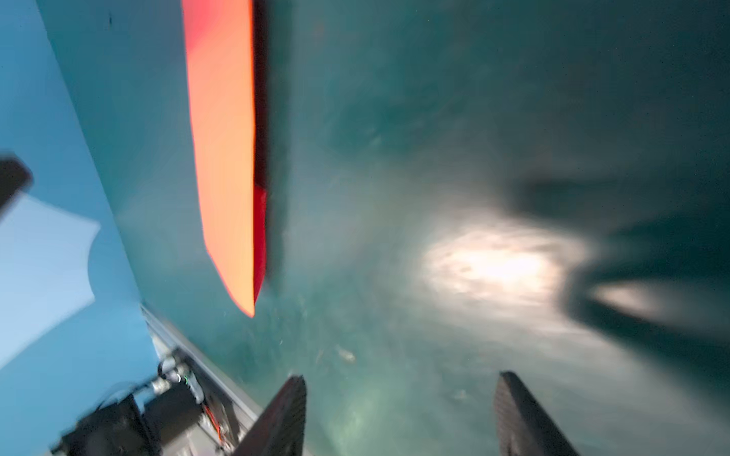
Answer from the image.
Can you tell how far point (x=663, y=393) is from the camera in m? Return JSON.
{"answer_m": 0.091}
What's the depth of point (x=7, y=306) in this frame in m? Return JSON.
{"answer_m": 0.618}
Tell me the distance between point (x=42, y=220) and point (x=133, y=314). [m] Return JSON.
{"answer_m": 0.221}
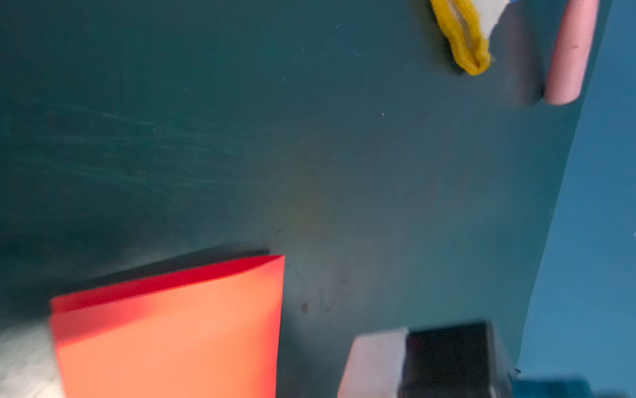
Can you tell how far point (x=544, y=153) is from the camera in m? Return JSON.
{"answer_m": 0.422}
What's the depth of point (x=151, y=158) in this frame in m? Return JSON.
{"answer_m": 0.109}
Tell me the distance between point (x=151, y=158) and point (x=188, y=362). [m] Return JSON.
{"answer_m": 0.082}
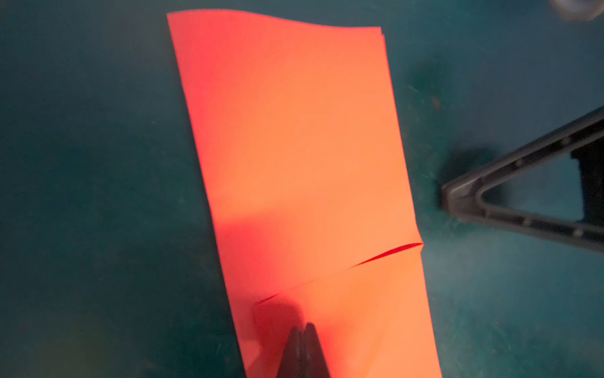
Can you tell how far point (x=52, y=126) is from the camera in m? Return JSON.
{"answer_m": 0.074}
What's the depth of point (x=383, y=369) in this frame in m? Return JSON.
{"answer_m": 0.105}
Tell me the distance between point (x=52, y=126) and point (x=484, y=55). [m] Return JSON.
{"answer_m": 0.212}
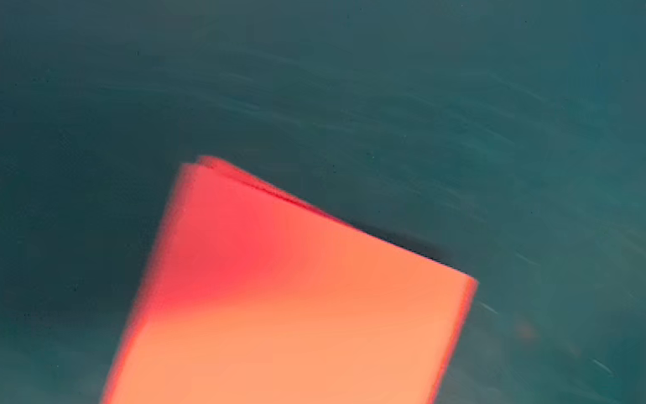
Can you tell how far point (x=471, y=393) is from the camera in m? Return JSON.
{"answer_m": 0.197}
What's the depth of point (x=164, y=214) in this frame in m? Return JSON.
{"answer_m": 0.182}
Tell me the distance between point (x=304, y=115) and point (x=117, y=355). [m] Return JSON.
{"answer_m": 0.095}
